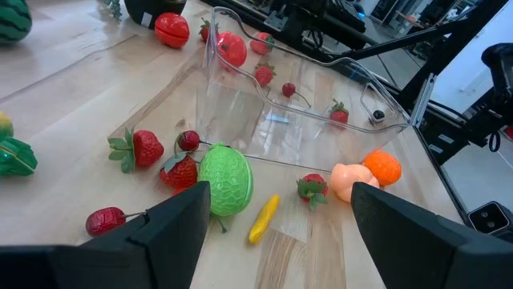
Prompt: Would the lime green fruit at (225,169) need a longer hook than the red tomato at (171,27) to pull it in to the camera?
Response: no

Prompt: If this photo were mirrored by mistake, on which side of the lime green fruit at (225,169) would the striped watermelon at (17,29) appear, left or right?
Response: right

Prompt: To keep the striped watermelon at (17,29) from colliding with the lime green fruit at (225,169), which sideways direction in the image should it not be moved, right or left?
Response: right

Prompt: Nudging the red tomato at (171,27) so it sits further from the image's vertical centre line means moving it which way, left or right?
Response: left

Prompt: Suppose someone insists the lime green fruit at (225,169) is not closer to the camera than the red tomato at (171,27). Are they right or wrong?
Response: wrong

